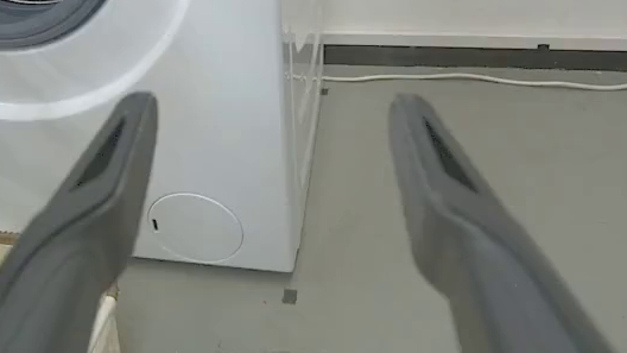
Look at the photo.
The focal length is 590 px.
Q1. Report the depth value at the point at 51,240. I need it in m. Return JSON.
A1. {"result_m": 0.080}

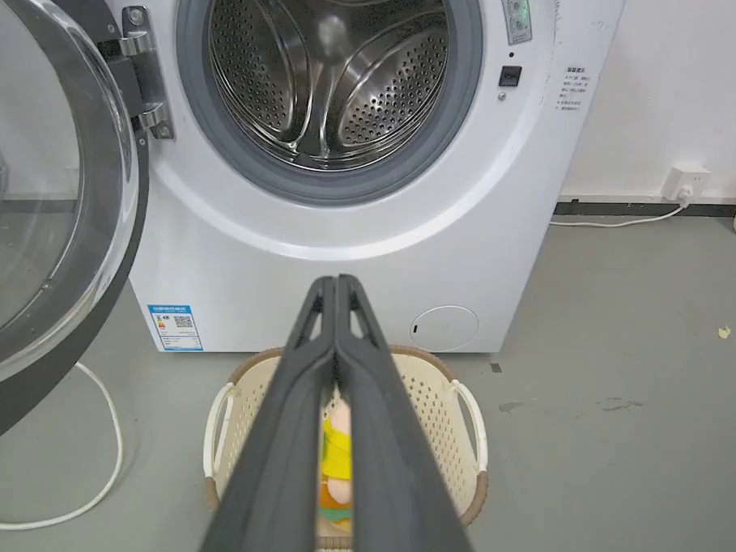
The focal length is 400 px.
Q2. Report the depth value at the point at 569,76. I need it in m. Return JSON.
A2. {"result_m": 0.429}

